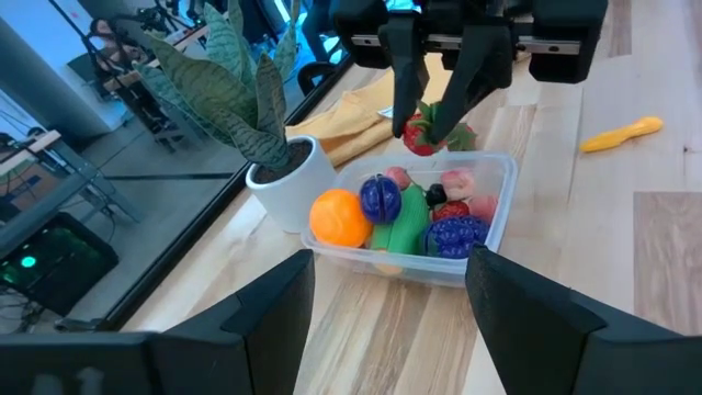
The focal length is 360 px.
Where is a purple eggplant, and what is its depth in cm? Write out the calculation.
Pixel: (381, 198)
Opposite edges: (380, 175), (380, 223)
Size in pixels = 223 - 175 = 48 px
Physical size: about 4.0 cm
Depth = focal length * physical size / size in pixels = 360 * 4.0 / 48 = 30.0 cm
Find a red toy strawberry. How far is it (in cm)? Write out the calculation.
Pixel: (454, 209)
Opposite edges: (432, 213), (468, 206)
Size in pixels = sqrt((468 - 432)^2 + (213 - 206)^2) = 37 px
Physical size: about 3.0 cm
Depth = focal length * physical size / size in pixels = 360 * 3.0 / 37 = 29.2 cm
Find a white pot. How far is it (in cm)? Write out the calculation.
Pixel: (286, 195)
Opposite edges: (264, 207), (328, 159)
Size in pixels = sqrt((328 - 264)^2 + (207 - 159)^2) = 80 px
Physical size: about 9.0 cm
Depth = focal length * physical size / size in pixels = 360 * 9.0 / 80 = 40.5 cm
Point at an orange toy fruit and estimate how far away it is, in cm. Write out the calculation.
Pixel: (340, 225)
Opposite edges: (310, 211), (371, 223)
Size in pixels = sqrt((371 - 310)^2 + (223 - 211)^2) = 62 px
Physical size: about 5.4 cm
Depth = focal length * physical size / size in pixels = 360 * 5.4 / 62 = 31.4 cm
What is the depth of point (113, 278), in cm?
238.8
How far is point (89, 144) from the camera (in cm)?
504.6
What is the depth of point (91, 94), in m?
4.595
